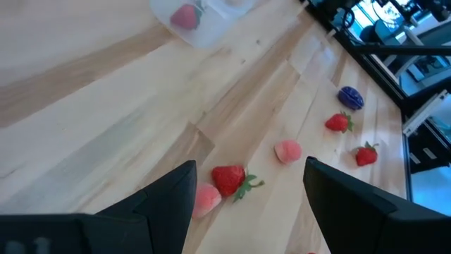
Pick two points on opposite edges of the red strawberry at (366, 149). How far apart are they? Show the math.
Real span ≈ 4.3 cm
Opposite edges: (366, 164), (367, 141)
Span in the image = √((367 - 366)² + (164 - 141)²) = 23 px
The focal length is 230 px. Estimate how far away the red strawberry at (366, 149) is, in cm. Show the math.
Depth = focal length × real span / span in the image = 230 × 4.3 / 23 = 43.0 cm
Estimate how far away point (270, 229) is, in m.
0.251
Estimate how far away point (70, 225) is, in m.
0.035
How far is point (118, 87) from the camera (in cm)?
22.9
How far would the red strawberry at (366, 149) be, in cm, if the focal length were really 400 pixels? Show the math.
Depth = focal length × real span / span in the image = 400 × 4.3 / 23 = 74.8 cm
